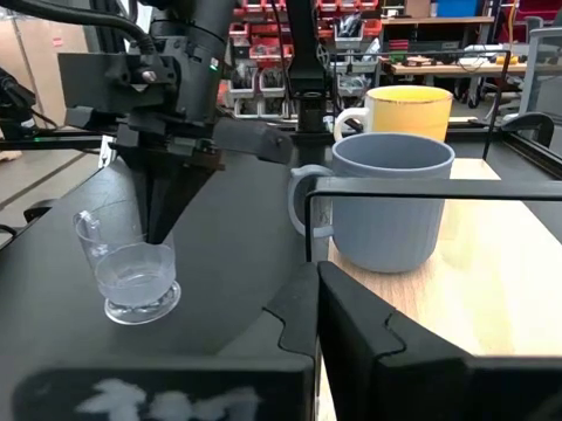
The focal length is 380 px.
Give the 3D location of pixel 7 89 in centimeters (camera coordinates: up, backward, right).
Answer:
(23.2, -71.4, -52.3)

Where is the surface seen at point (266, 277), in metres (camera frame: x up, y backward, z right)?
(-0.065, -0.366, -0.014)

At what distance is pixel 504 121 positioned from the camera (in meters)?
0.726

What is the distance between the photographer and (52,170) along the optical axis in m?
3.132

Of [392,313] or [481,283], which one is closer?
[392,313]

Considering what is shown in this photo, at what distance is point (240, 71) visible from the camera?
234.4 cm

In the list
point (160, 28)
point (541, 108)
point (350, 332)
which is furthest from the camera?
point (541, 108)

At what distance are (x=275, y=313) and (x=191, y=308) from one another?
280mm

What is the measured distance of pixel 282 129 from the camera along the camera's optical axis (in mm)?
771

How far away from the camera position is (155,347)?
29.2 centimetres

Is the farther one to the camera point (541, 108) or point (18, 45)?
point (18, 45)

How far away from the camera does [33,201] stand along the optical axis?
2.597 metres

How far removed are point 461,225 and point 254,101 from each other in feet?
7.033

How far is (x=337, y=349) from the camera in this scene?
0.077 meters

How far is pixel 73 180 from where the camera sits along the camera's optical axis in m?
2.925

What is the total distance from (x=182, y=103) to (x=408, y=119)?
0.722ft

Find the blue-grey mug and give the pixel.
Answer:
(388,200)

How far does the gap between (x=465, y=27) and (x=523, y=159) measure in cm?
431.5
